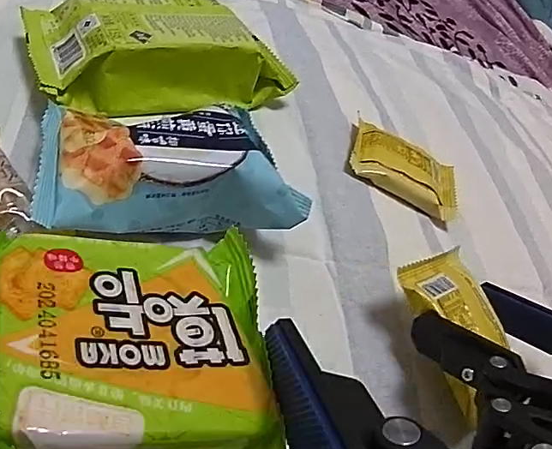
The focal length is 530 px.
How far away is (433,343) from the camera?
20.6 centimetres

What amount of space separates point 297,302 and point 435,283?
63 mm

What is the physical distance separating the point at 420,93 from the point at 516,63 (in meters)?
0.52

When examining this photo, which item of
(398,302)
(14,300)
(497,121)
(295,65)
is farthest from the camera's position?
(497,121)

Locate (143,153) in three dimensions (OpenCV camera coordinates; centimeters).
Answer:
(-4.9, -2.7, 19.3)

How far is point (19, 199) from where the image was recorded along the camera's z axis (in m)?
0.17

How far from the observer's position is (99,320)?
105 mm

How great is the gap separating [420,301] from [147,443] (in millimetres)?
156

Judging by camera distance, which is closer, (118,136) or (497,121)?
(118,136)

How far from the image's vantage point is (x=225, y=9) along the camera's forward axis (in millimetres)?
298

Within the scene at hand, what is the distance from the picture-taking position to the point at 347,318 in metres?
0.23

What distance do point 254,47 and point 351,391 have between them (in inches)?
8.83

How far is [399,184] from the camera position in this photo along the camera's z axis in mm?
296

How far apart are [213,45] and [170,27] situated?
0.03 m

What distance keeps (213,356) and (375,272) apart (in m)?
0.16

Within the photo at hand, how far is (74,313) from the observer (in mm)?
104

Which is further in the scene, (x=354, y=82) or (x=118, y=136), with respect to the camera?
(x=354, y=82)

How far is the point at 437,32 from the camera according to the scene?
0.73 metres

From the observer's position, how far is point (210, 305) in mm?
119

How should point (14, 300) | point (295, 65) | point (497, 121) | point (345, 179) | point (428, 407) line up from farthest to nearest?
point (497, 121), point (295, 65), point (345, 179), point (428, 407), point (14, 300)

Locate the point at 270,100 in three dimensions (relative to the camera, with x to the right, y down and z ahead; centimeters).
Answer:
(-0.2, -7.4, 31.4)

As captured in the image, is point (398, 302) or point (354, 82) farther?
point (354, 82)

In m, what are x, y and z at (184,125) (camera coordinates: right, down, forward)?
(-0.037, -0.041, 0.212)
